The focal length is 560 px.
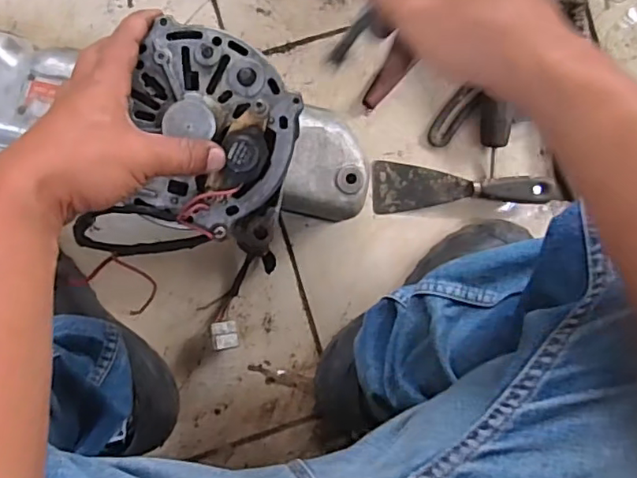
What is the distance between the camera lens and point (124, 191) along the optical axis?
311 millimetres

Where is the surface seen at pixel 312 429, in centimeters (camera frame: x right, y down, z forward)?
(-0.9, 21.1, 66.7)

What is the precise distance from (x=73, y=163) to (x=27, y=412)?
12.1 cm

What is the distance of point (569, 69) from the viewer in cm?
24.7

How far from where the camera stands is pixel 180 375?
2.098ft

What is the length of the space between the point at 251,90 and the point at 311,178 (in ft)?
0.60

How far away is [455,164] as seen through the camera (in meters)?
0.64

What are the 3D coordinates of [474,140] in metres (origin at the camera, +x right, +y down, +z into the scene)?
(0.177, -0.116, 0.644)

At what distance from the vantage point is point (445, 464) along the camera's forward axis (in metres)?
0.32

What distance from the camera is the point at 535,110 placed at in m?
0.26

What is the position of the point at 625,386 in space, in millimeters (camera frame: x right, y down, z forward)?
(147, 69, 288)

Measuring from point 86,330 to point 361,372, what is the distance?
255mm

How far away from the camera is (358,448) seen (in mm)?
393

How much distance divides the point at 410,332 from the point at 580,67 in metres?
0.29

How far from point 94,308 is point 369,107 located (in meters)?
0.36

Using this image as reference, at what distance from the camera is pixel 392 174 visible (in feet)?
2.07

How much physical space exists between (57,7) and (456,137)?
457 mm

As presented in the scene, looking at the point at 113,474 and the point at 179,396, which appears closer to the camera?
the point at 113,474

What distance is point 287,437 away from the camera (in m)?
0.67
